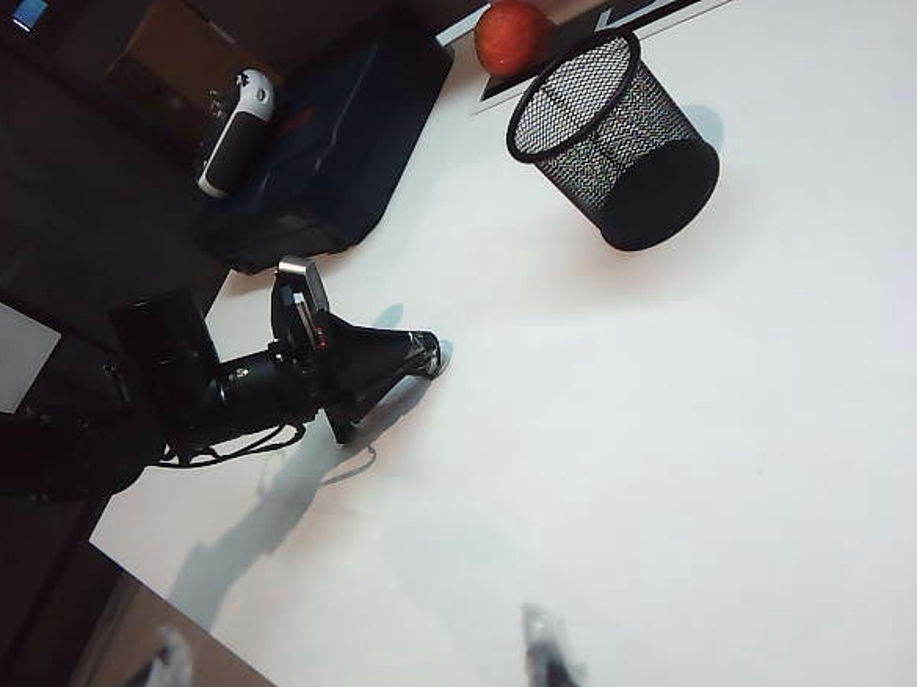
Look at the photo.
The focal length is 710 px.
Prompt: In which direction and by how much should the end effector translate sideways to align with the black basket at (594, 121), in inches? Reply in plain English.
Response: The lateral offset of the black basket at (594, 121) from the gripper fingertips is 3.6 in right.

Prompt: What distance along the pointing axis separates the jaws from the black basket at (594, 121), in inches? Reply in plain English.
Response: Moving straight along its axis, the tool tip reaches the level of the black basket at (594, 121) after 13.1 in.

